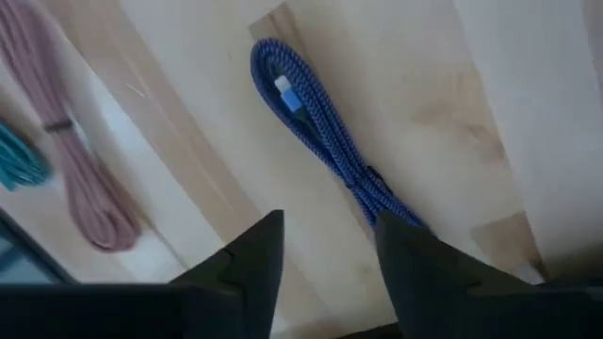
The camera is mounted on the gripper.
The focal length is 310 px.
What's the distance to point 414,86 from the camera position?
Answer:
5.8 inches
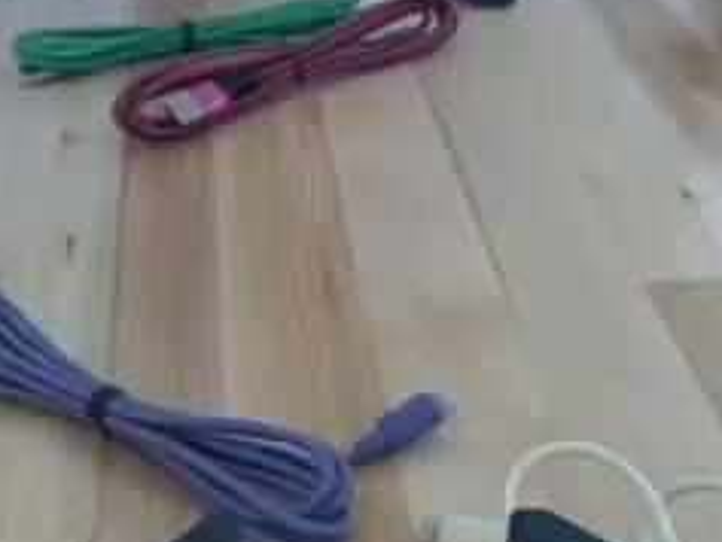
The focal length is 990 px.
What's the distance to point 47,360 from the camera position?
Answer:
10.8 inches
